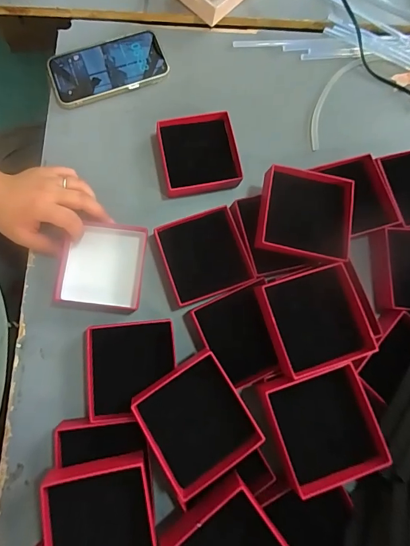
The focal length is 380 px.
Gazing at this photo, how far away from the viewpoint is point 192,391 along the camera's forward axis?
39.8 centimetres

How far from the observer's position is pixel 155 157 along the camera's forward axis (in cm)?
45.8

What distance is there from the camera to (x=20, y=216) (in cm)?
39.3

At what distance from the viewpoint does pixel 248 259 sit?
0.43 m

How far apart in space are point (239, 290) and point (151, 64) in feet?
0.99

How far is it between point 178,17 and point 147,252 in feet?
1.09

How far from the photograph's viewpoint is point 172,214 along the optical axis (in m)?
0.45

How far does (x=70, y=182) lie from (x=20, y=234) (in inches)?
3.10

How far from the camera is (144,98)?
0.46 m

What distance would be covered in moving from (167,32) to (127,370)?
0.43 meters

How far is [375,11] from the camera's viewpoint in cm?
51.1

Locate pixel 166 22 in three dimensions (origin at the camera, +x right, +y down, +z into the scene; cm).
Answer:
(-5.5, -35.4, 47.4)

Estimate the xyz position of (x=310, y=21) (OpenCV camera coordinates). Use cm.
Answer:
(14.6, -35.6, 49.4)

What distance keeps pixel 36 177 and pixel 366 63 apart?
0.46m

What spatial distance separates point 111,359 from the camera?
43.0 centimetres

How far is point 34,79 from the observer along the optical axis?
48.63 inches

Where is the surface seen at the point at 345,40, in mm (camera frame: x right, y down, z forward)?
(191, -326, 498)

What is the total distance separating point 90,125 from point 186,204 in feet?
0.52
